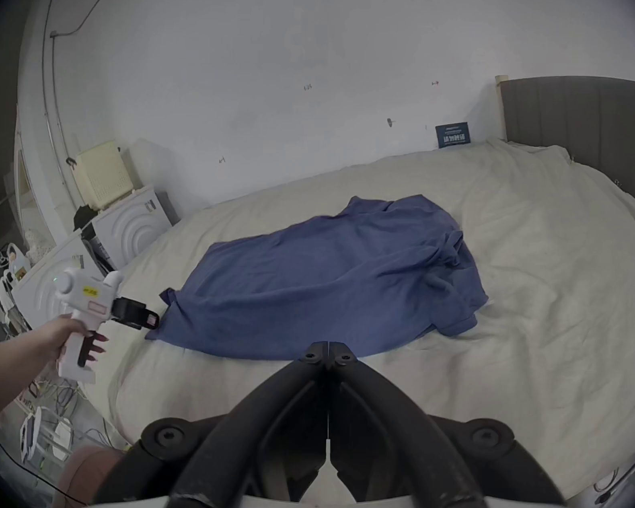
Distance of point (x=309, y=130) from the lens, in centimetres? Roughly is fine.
I'd say 105 cm.

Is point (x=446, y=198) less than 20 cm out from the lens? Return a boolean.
false

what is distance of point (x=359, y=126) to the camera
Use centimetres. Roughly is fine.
About 99 cm.

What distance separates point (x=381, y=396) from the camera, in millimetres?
Its depth is about 64 mm.

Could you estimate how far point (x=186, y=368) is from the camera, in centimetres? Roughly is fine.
It's about 31 cm away.

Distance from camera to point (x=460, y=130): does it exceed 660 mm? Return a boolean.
true

